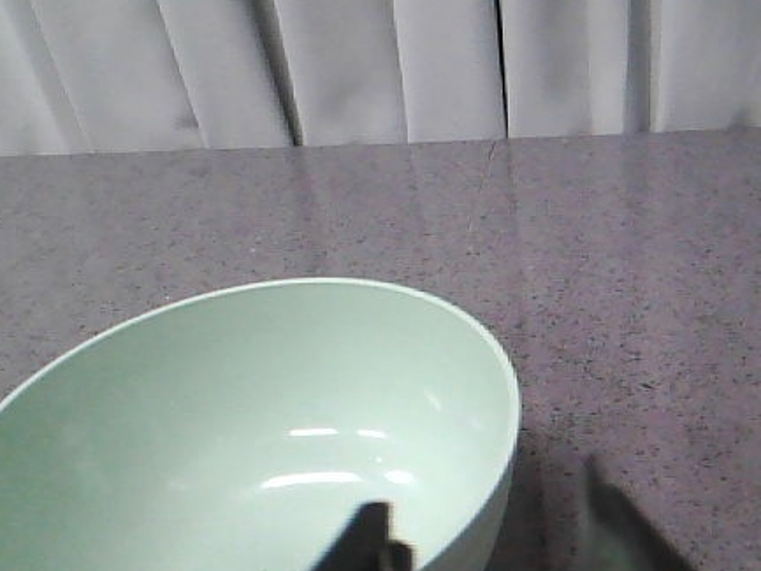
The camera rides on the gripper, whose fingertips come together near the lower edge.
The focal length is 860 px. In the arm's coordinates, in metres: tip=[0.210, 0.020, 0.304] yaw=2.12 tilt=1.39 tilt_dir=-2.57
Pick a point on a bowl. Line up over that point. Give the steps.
Bowl: at (157, 487)
Going straight down, the gripper lands: below the picture
Gap right in the picture ≈ -0.159 m
Gap up in the picture ≈ 0.199 m
Picture right, in the arm's axes = (cos(yaw), sin(yaw)) = (cos(2.12), sin(2.12)) = (-0.522, 0.853)
Picture up, in the arm's axes = (-sin(yaw), cos(yaw)) = (-0.853, -0.522)
Move = gap right × picture right + gap up × picture up = -0.159 × (-0.522, 0.853) + 0.199 × (-0.853, -0.522) = (-0.087, -0.240) m
Goal = tip + move = (0.210, 0.020) + (-0.087, -0.240) = (0.123, -0.220) m
Length of the move = √((-0.087)² + (-0.240)²) = 0.255 m
Lined up to begin with (within 0.02 m)? 0.255 ≥ 0.02, so no
